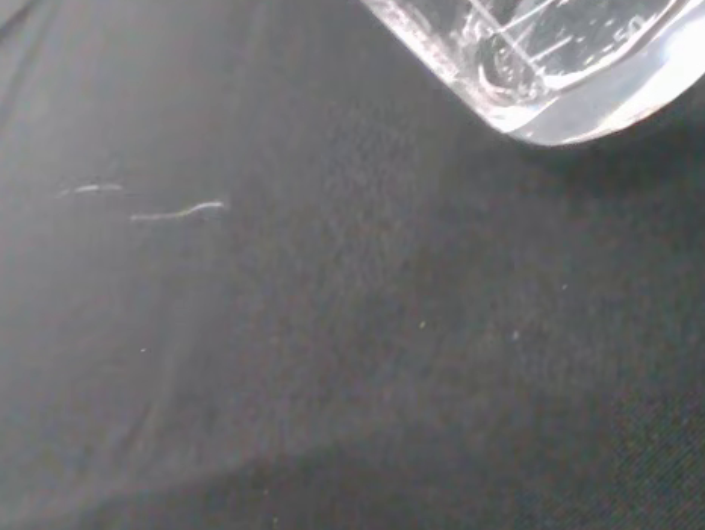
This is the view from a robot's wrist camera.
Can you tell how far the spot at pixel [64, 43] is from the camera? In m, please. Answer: 0.480 metres
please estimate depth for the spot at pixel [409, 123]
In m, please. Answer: 0.229 metres
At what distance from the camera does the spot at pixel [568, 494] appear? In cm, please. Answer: 14.9 centimetres
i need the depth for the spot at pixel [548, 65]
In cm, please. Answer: 16.9 centimetres
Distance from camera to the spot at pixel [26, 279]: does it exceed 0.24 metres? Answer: Yes
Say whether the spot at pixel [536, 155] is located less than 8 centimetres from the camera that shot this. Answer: No
